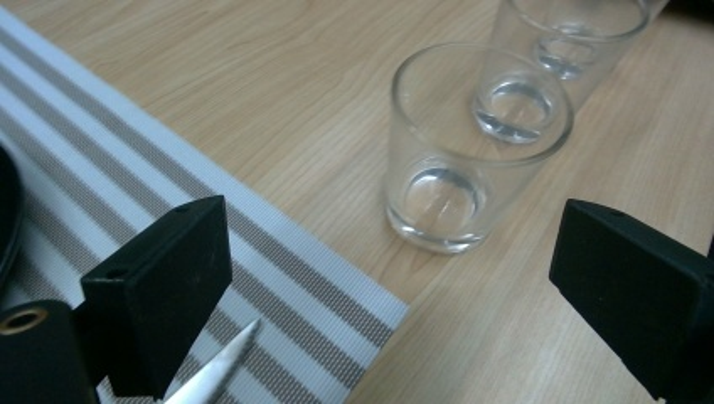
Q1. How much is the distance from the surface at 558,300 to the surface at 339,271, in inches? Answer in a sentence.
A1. The straight-line distance between the surface at 558,300 and the surface at 339,271 is 4.6 in.

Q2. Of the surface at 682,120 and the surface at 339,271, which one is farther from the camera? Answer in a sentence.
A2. Ranking the surface at 339,271 and the surface at 682,120 by depth, the farther comes out as the surface at 682,120.

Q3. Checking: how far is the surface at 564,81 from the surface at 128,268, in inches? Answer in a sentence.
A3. Between the surface at 564,81 and the surface at 128,268, the distance is 8.4 in.

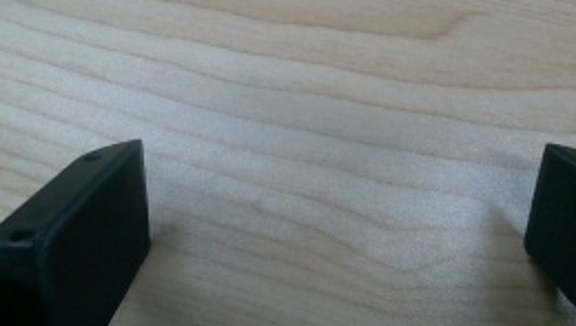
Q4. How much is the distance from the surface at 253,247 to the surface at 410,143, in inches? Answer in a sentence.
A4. The straight-line distance between the surface at 253,247 and the surface at 410,143 is 1.7 in.

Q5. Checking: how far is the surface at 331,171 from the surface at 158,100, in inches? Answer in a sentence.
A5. Between the surface at 331,171 and the surface at 158,100, the distance is 1.8 in.

